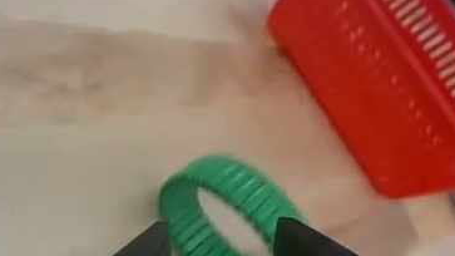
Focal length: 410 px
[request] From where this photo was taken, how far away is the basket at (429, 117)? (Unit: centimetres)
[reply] 18.2 cm or so.
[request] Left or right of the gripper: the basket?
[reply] Right, no doubt.
